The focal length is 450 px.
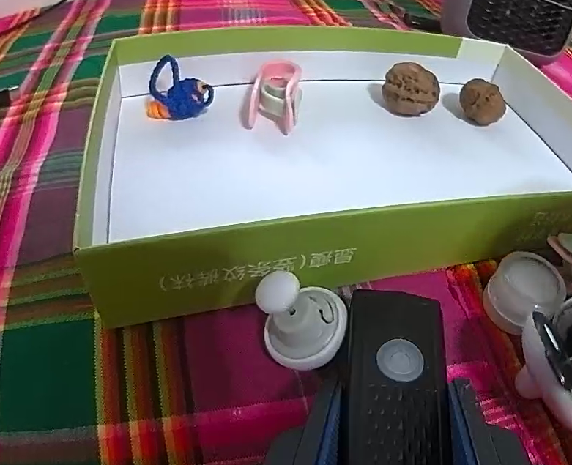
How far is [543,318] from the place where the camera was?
11.4 centimetres

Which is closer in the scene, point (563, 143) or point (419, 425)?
point (419, 425)

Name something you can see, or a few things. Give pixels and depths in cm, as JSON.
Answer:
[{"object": "black remote", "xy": [392, 403], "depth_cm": 10.2}, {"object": "green box", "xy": [321, 249], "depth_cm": 13.1}]

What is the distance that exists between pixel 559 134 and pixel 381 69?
0.112 metres

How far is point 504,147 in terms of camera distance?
223mm

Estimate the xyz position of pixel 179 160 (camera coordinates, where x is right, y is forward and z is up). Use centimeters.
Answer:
(-4.7, 19.1, 3.1)

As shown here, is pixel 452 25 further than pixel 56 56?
Yes

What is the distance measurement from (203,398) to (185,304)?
0.092 ft

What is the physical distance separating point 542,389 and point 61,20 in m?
0.415

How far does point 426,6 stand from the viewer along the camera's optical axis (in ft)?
1.345

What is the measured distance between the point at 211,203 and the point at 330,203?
0.155ft

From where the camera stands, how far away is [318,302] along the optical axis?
0.127m

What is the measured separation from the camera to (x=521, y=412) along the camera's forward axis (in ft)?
0.395

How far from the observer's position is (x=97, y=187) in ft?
0.487

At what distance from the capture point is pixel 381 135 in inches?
8.55

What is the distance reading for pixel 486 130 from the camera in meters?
0.234

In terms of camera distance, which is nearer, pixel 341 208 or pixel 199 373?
pixel 199 373

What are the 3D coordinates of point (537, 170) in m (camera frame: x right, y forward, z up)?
(0.131, 0.212, 0.036)
